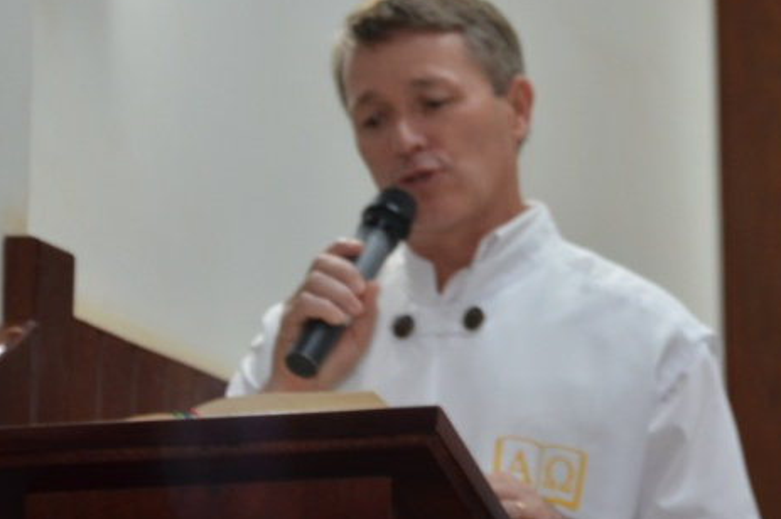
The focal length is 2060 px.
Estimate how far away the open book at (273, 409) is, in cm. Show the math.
Opposite edges: (129, 417), (387, 405)
Actual span ≈ 26.7 cm
Span in the image = √((387 − 129)² + (417 − 405)²) = 258 px
Distance = focal length × actual span ÷ span in the image = 2060 × 26.7 ÷ 258 = 213.2 cm
